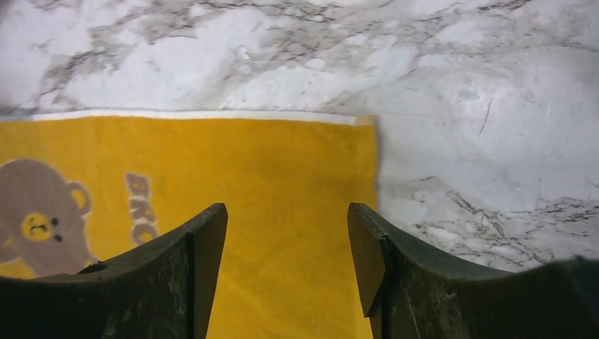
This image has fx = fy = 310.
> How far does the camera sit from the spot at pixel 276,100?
22.1 cm
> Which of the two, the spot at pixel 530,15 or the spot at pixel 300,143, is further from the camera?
the spot at pixel 300,143
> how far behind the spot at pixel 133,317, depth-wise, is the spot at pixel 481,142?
11.5 cm
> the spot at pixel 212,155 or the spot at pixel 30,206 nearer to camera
the spot at pixel 212,155
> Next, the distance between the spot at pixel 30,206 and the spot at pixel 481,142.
45.4 cm
